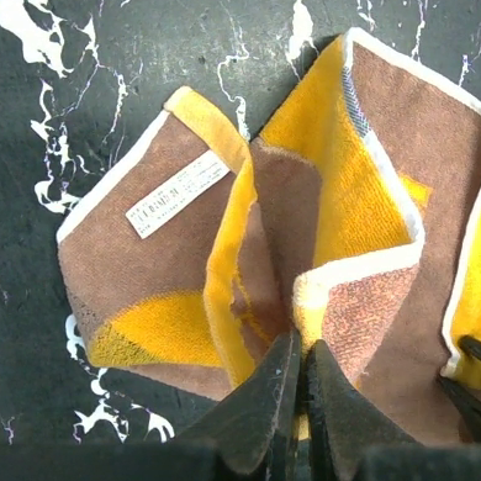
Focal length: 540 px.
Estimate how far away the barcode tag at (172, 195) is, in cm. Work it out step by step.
True span ≈ 5.6 cm
Opposite edges: (134, 226), (220, 159)
Apparent span = √((220 - 134)² + (226 - 159)²) = 109 px
Depth = focal length × true span / apparent span = 540 × 5.6 / 109 = 27.7 cm
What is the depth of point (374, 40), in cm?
28.3
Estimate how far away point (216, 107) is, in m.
0.268
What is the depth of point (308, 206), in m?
0.286
